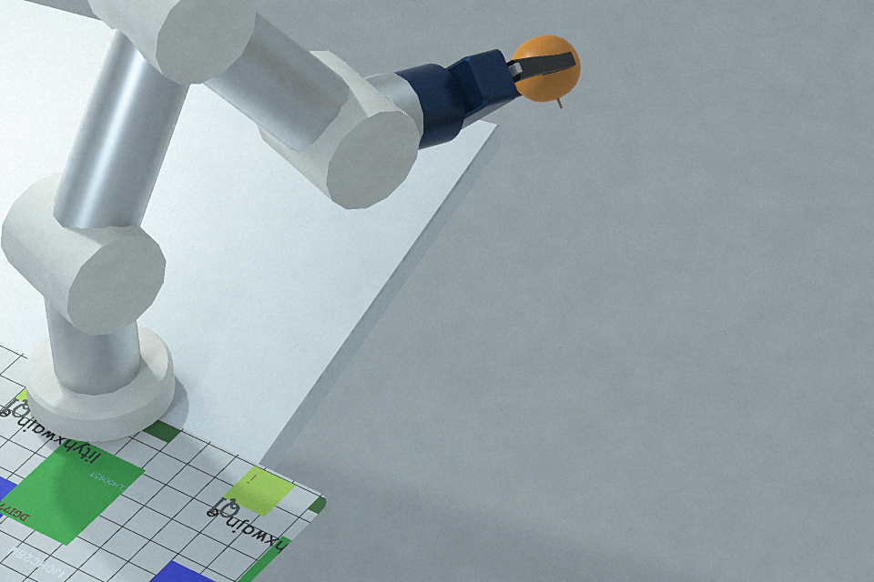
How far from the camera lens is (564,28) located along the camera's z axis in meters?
5.402

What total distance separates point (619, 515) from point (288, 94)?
1.271 meters

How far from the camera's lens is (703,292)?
5.000 m

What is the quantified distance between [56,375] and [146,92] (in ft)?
1.056

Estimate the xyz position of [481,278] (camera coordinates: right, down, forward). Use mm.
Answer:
(54, -15, 5036)

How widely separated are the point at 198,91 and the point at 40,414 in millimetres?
494

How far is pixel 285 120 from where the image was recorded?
3.592m

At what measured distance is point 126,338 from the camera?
364.1cm

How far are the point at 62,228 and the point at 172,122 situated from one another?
137 millimetres

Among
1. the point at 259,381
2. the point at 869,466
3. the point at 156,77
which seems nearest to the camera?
the point at 156,77

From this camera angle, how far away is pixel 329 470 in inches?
188.74

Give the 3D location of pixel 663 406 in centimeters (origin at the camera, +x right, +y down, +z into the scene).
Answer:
(26.9, 13.8, 485.1)

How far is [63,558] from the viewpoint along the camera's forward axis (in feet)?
11.684

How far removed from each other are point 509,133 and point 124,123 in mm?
1773

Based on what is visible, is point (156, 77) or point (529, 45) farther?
point (529, 45)

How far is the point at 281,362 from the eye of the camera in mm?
3739

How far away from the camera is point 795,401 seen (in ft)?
15.905

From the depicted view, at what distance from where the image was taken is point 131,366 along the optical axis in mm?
3667

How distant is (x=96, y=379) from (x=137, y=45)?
1.128ft

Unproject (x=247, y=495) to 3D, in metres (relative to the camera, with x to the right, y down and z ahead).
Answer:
(-0.168, 0.181, 3.611)

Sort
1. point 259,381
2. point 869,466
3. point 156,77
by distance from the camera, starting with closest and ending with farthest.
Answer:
1. point 156,77
2. point 259,381
3. point 869,466

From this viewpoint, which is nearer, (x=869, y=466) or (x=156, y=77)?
(x=156, y=77)
